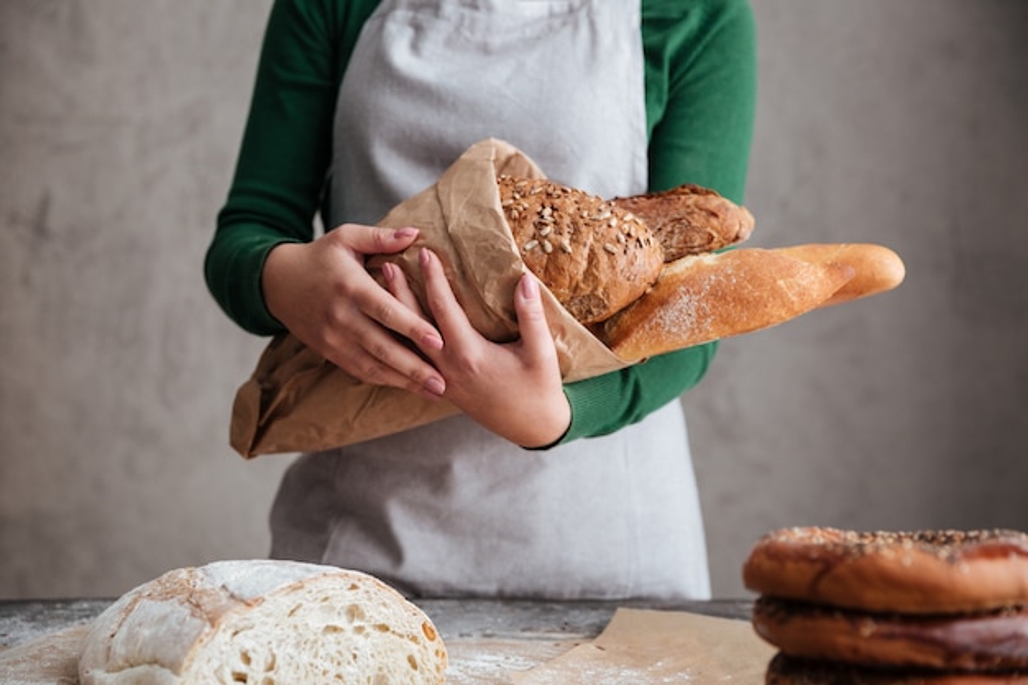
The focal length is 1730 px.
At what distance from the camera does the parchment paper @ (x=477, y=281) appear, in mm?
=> About 1302 millimetres.
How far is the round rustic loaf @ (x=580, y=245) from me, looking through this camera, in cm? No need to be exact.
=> 129 centimetres or so.
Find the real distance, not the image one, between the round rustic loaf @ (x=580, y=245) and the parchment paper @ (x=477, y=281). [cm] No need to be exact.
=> Estimated: 8 centimetres.
